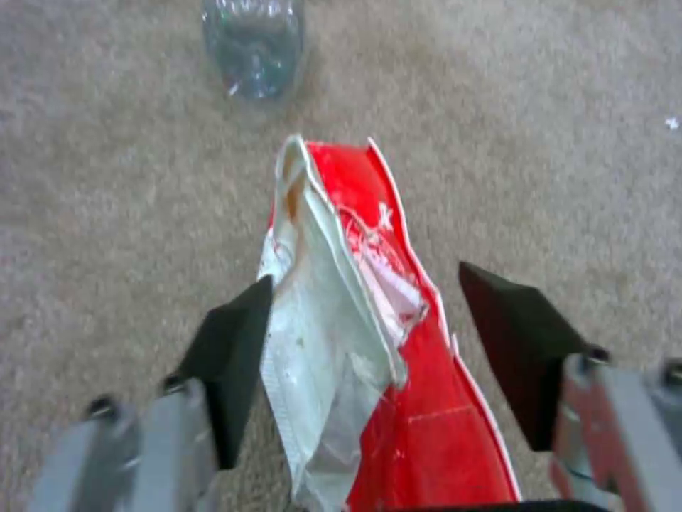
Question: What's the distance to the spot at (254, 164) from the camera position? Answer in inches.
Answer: I'd estimate 8.2in.

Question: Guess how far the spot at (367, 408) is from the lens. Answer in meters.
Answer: About 0.111m from the camera.

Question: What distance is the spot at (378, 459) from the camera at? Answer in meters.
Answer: The camera is 0.114m from the spot at (378, 459).

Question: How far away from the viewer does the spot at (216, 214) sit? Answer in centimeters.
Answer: Looks like 18.9cm.

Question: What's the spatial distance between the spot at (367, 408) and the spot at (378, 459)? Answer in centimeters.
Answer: It's about 1.4cm.

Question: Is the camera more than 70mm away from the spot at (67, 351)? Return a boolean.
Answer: True

